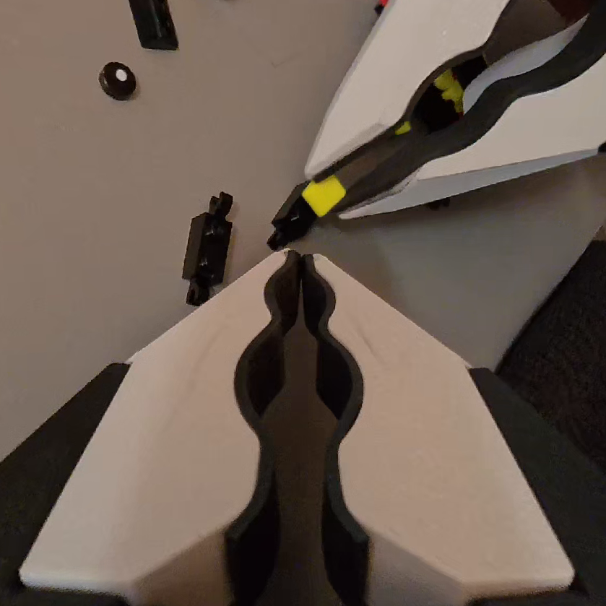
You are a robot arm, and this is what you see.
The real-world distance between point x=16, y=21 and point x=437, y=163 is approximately 0.10 metres.
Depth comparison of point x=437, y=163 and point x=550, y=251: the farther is point x=550, y=251.
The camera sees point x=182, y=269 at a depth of 0.14 metres.
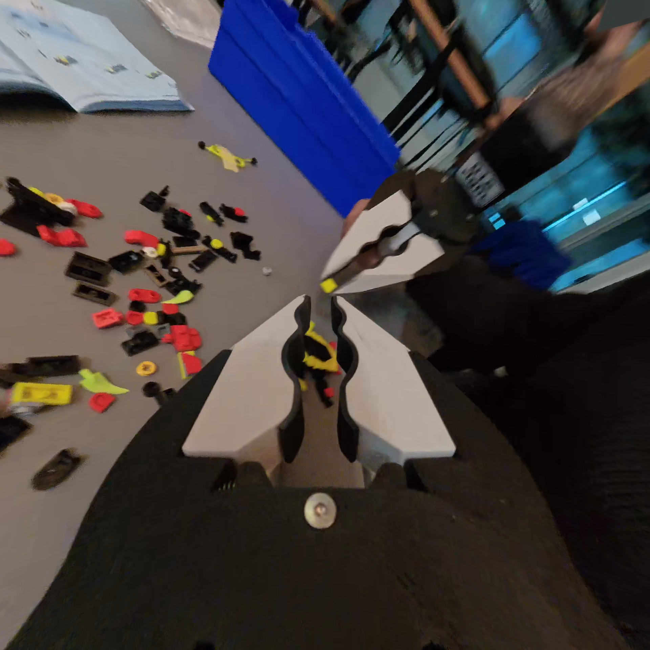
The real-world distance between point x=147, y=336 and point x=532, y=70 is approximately 6.34 metres.
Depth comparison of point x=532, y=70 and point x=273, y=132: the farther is point x=532, y=70.
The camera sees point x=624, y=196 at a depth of 3.77 metres.
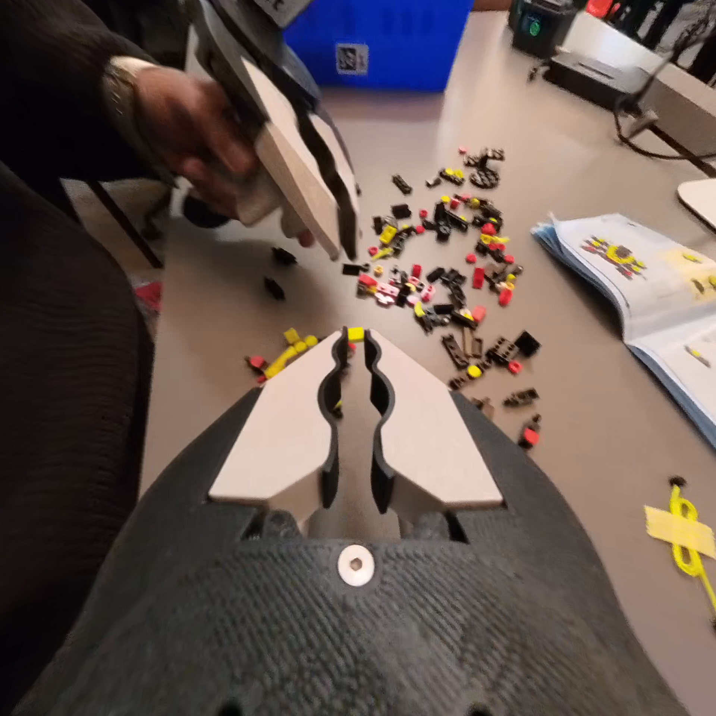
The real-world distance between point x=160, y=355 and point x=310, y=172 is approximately 0.16 metres.
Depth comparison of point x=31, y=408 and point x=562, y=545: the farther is point x=31, y=408.
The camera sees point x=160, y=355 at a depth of 0.22 metres.
